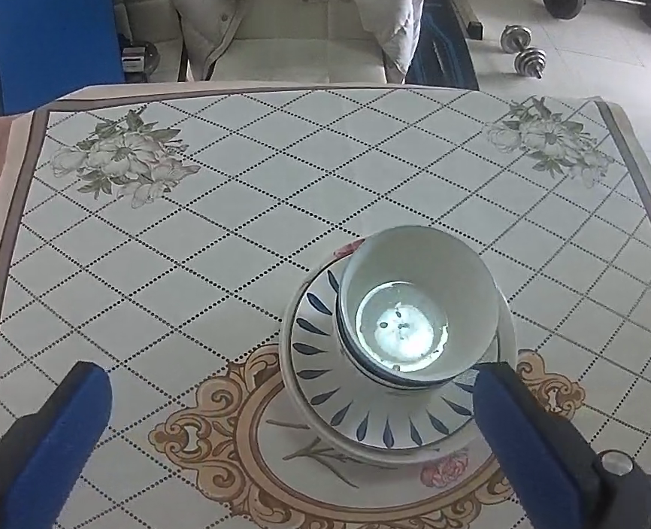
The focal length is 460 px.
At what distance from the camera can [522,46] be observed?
5.361 feet

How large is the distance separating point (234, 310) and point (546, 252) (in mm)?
334

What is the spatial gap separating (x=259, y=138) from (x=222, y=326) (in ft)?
0.74

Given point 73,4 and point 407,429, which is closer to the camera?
point 407,429

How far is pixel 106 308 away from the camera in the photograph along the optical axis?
0.41 m

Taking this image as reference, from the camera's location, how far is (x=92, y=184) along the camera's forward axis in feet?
1.56

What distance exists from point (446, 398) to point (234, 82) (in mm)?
454

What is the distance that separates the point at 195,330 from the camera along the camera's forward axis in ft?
1.35

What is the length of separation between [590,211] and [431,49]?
1.19 meters

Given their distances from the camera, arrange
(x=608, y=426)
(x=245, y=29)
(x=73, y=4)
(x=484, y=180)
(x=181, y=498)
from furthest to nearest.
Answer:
(x=245, y=29)
(x=73, y=4)
(x=484, y=180)
(x=608, y=426)
(x=181, y=498)

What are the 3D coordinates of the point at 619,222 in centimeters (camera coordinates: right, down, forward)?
(36.7, -4.5, 49.0)

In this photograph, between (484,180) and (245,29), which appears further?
(245,29)

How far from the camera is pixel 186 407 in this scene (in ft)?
1.25

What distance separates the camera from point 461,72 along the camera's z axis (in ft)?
4.75

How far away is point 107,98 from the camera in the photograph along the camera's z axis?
1.750 feet

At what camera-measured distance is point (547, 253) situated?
1.530 feet

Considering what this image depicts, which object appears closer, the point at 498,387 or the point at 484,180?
the point at 498,387

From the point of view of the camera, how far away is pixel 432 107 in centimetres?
54.7

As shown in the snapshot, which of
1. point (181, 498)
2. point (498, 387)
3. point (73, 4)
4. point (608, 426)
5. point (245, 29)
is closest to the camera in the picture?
point (498, 387)

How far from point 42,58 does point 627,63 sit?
241.7 cm

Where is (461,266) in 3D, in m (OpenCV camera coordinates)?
(0.101, 0.003, 0.332)

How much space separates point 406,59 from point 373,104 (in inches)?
22.33

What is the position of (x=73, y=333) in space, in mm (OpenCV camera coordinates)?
(-245, 72, 401)
